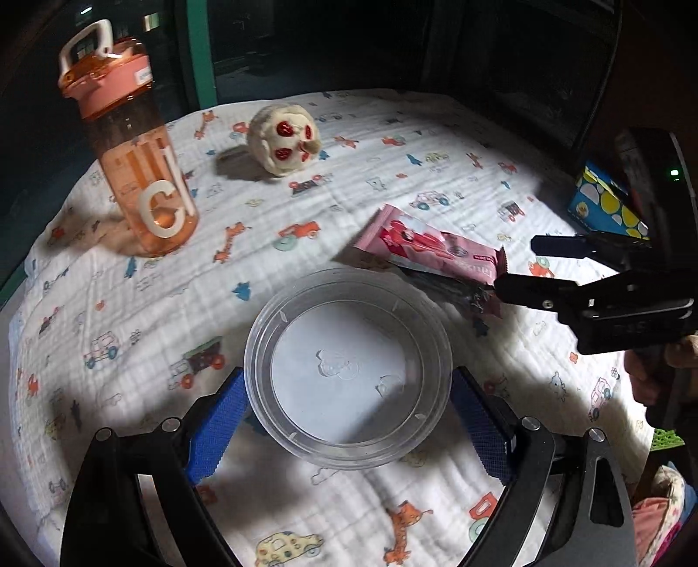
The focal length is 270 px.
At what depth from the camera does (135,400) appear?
14.7cm

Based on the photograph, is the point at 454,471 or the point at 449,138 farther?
the point at 449,138

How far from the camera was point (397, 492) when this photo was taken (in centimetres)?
13.1

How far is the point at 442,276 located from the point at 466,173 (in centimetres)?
22.0

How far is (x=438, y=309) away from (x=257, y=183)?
0.800 feet

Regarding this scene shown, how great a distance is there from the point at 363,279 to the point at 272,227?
0.147 meters

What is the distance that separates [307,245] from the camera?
234 millimetres

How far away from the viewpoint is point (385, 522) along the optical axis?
0.393ft

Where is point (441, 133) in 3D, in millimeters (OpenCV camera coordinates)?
(172, -301, 408)

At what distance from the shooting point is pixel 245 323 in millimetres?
191

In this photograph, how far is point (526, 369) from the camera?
17.9 centimetres

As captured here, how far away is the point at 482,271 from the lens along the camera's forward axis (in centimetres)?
20.2

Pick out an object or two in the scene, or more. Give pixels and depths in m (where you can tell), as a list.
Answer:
- clear round plastic lid (349, 332)
- cream plush toy (283, 139): 0.246 m
- blue spotted box (606, 208)
- green basket (668, 436)
- dark wrapper (445, 288): 0.210 m
- pink snack wrapper (432, 249): 0.223 m

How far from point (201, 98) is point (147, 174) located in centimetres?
25.9

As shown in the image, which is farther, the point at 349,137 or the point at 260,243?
the point at 349,137

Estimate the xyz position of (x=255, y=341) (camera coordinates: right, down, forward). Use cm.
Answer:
(-4.5, 2.1, 12.3)

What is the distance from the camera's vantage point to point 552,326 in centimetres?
20.1
